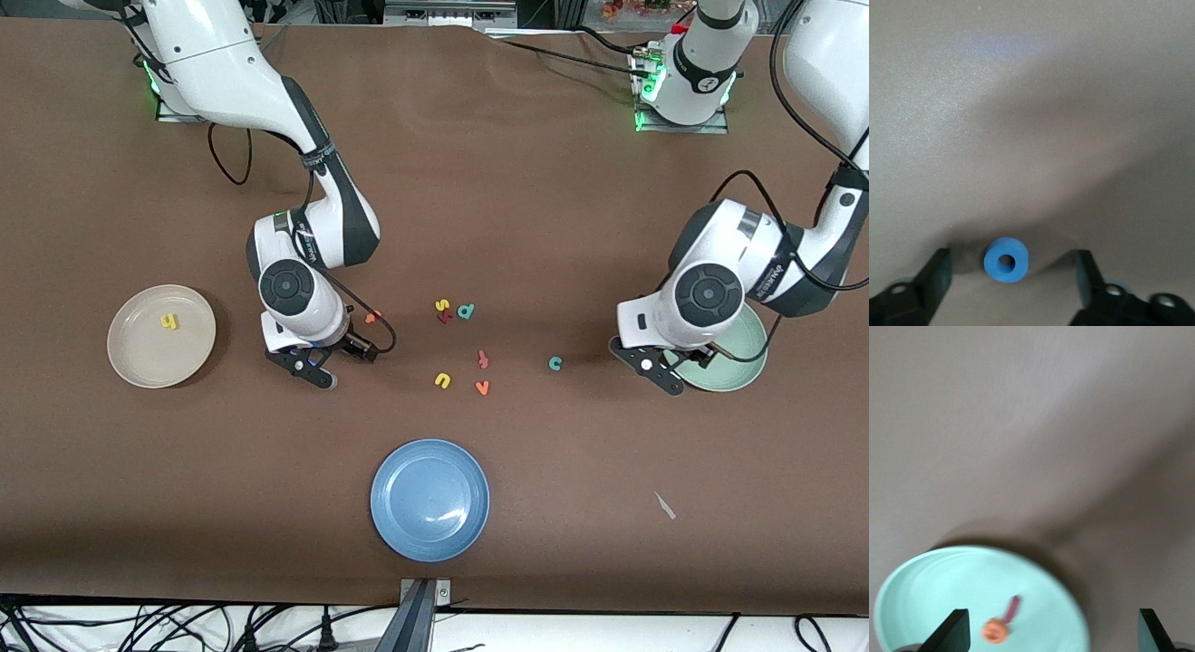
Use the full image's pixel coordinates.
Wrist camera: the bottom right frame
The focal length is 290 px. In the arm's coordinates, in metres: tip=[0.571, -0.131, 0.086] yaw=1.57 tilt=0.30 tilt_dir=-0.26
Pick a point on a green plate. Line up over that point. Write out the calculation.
Green plate: pixel (924, 584)
Spot straight below the gripper: (1069, 538)
Error right in the image ≈ -0.137 m
Error up in the image ≈ -0.046 m
Image right, in the arm's axes = (cos(yaw), sin(yaw)) = (cos(1.57), sin(1.57)) = (0.001, 1.000)
Image up, in the arm's axes = (-sin(yaw), cos(yaw)) = (-1.000, 0.001)
Move = error right × image right + error up × image up = -0.137 × (0.001, 1.000) + (-0.046) × (-1.000, 0.001) = (0.046, -0.137) m
Goal = tip + move = (0.571, -0.131) + (0.046, -0.137) = (0.617, -0.268) m
Distance to move = √(0.046² + (-0.137)²) = 0.145 m
Lined up before moving (within 0.02 m)? 0.145 ≥ 0.02, so no
